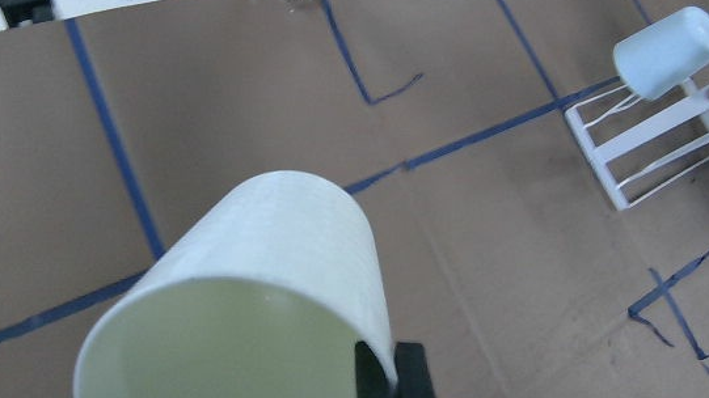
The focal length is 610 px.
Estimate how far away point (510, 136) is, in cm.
71.3
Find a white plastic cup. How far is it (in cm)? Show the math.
Pixel: (663, 54)
Edges: (653, 24), (684, 78)
Span in the image = √((684 − 653)² + (78 − 24)²) = 62 px
Actual span ≈ 6.6 cm
Distance from the camera = focal length × actual span ÷ span in the image = 610 × 6.6 ÷ 62 = 64.9 cm
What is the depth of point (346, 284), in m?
0.144
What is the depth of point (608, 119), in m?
0.791
